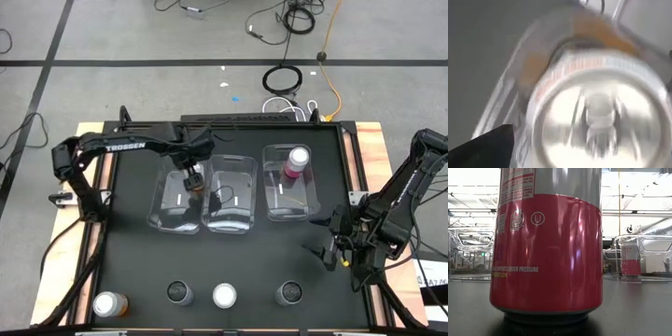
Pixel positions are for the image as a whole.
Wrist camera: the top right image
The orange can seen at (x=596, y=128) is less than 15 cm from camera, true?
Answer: Yes.
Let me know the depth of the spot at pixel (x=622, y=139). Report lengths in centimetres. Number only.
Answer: 8.7
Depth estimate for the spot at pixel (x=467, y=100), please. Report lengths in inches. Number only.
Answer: 8.5
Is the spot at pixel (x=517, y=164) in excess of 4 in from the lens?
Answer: Yes.
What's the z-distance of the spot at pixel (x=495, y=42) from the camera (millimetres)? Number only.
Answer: 205
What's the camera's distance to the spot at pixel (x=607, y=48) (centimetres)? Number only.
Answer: 19.2
